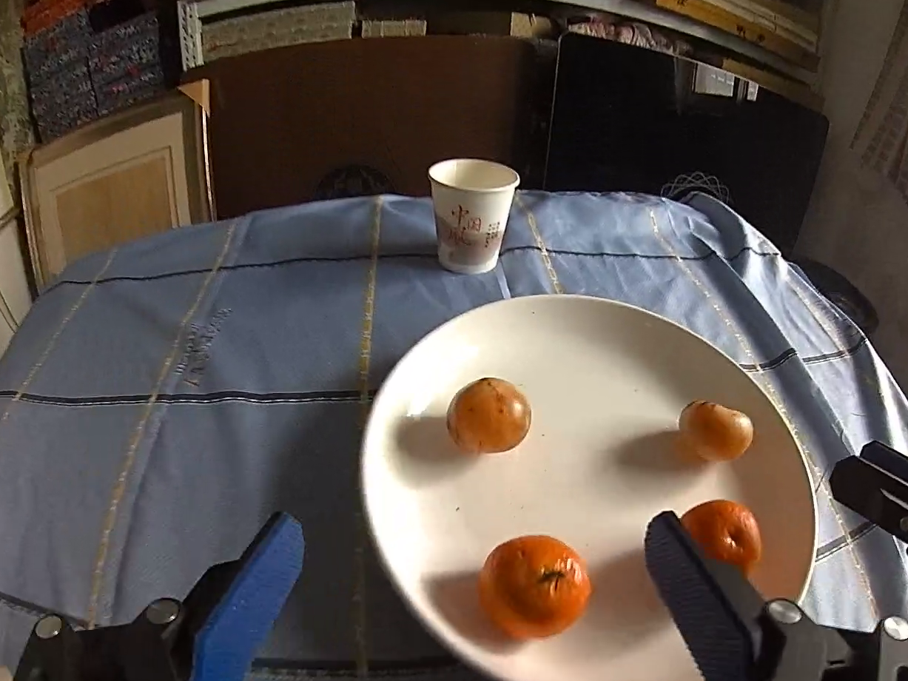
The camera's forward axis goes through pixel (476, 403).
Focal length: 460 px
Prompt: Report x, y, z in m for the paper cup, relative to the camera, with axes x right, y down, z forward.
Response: 0.000, -0.152, 0.317

